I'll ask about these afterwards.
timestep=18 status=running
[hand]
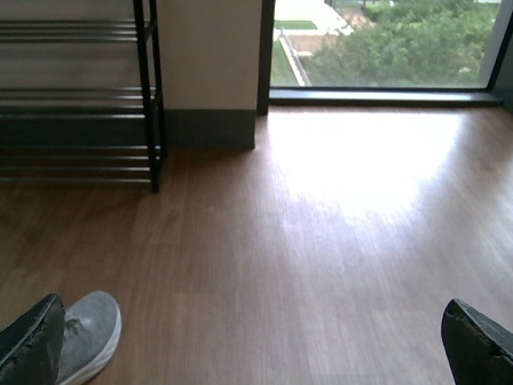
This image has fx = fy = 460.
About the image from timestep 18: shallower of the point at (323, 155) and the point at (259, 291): The point at (259, 291)
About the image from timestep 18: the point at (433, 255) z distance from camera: 913 mm
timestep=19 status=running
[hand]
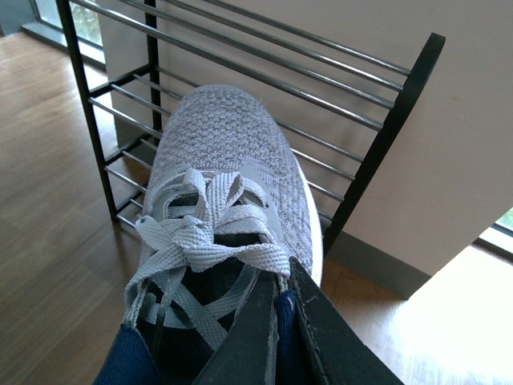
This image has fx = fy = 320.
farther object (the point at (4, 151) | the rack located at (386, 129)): The point at (4, 151)
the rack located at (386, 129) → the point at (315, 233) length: 255 mm
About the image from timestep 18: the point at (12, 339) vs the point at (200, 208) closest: The point at (12, 339)
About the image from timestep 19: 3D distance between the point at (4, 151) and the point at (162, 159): 1087 mm
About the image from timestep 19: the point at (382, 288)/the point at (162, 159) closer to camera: The point at (162, 159)
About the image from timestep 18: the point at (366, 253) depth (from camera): 904 mm
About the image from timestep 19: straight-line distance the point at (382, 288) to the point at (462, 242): 263 mm
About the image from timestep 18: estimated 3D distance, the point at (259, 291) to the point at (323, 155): 564 mm
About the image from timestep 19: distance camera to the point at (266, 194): 138 mm
